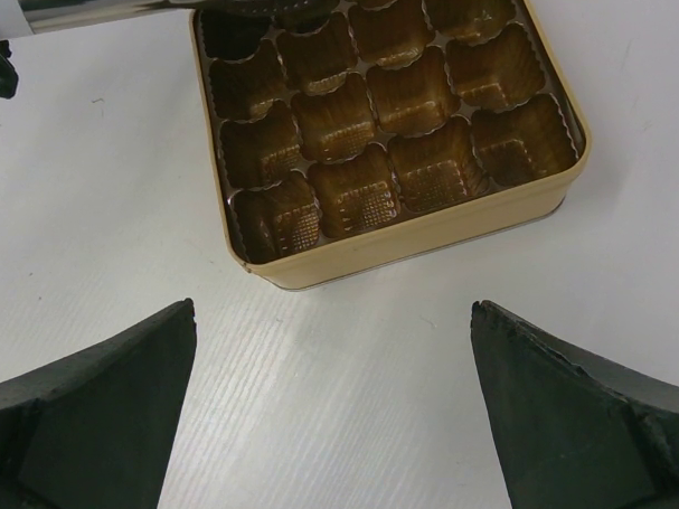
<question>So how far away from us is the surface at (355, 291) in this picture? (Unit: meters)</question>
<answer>~0.282 meters</answer>
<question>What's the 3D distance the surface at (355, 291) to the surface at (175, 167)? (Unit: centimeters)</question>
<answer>~15.5 centimeters</answer>
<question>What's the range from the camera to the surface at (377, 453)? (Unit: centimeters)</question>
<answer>~25.7 centimeters</answer>
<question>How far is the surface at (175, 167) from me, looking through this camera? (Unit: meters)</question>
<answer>~0.331 meters</answer>
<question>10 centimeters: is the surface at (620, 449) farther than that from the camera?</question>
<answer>no</answer>
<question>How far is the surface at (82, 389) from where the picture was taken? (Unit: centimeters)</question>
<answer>~8.3 centimeters</answer>
